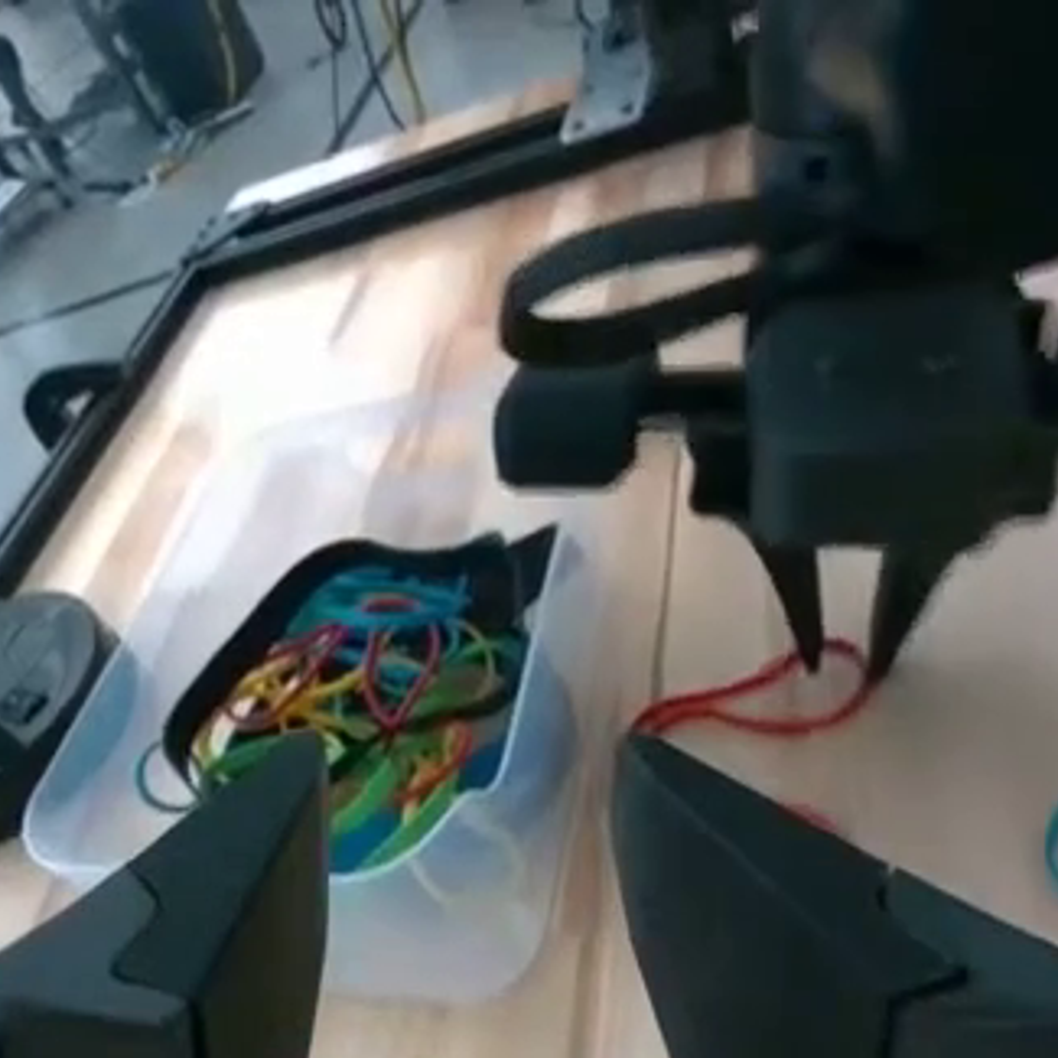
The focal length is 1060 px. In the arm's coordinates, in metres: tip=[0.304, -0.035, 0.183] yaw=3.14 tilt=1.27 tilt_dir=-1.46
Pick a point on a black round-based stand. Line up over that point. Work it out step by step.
Black round-based stand: pixel (30, 646)
Where the gripper would land: below the image
Offset right in the image ≈ -0.231 m
Offset up in the image ≈ 0.283 m
Image right, in the arm's axes = (cos(yaw), sin(yaw)) = (cos(3.14), sin(3.14)) = (-1.000, 0.002)
Image up, in the arm's axes = (-sin(yaw), cos(yaw)) = (-0.002, -1.000)
Move = offset right × image right + offset up × image up = -0.231 × (-1.000, 0.002) + 0.283 × (-0.002, -1.000) = (0.230, -0.283) m
Goal = tip + move = (0.304, -0.035) + (0.230, -0.283) = (0.534, -0.318) m
Distance to move = √(0.230² + (-0.283)²) = 0.365 m
Lined up already (within 0.02 m)? 0.365 ≥ 0.02, so no
